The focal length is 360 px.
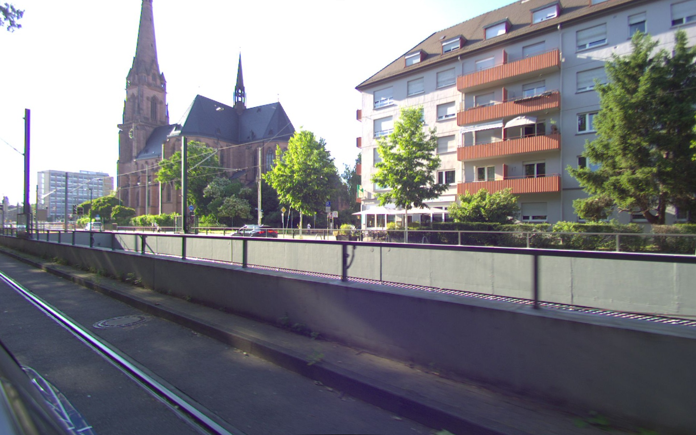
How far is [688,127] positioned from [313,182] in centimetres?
2347

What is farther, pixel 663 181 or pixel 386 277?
pixel 663 181

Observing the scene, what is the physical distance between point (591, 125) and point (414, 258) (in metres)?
20.7

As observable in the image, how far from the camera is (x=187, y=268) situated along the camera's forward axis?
2330 cm

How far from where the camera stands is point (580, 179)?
21.6 m

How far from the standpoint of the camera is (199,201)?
230 feet

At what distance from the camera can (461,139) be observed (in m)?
30.6

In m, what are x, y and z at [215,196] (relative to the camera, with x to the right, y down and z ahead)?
(-21.69, -3.29, 61.92)

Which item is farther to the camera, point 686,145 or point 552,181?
point 552,181

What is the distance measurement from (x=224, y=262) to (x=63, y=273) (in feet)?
33.3

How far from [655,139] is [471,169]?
12944mm

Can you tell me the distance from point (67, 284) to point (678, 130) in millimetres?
26827

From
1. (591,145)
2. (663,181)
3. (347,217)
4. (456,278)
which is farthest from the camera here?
(347,217)

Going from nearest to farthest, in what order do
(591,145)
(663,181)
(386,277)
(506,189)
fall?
1. (386,277)
2. (663,181)
3. (591,145)
4. (506,189)

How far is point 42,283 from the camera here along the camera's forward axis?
9.30 m

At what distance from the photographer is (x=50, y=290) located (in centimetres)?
819

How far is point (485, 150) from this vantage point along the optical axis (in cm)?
2831

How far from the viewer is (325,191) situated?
2888 centimetres

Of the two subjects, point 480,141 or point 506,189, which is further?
point 480,141

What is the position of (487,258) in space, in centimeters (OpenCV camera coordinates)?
(427, 122, 1068)

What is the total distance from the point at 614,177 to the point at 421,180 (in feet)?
32.7

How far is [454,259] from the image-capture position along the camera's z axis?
11359 millimetres

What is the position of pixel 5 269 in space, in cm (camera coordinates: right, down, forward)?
(-1177, 179, 1262)
